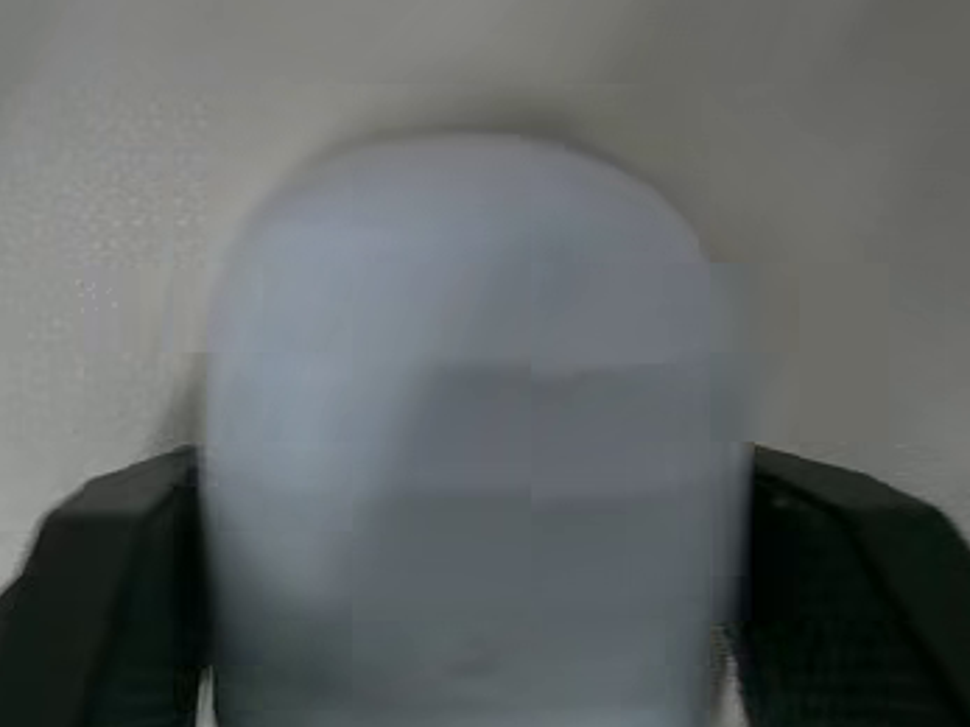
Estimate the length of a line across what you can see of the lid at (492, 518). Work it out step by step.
Real span ≈ 4.3 cm
Endpoints: (201, 501), (746, 533)
Span in pixels = √((746 - 201)² + (533 - 501)²) = 546 px
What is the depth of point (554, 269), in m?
0.080
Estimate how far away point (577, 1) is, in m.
0.093
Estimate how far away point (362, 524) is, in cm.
7.9
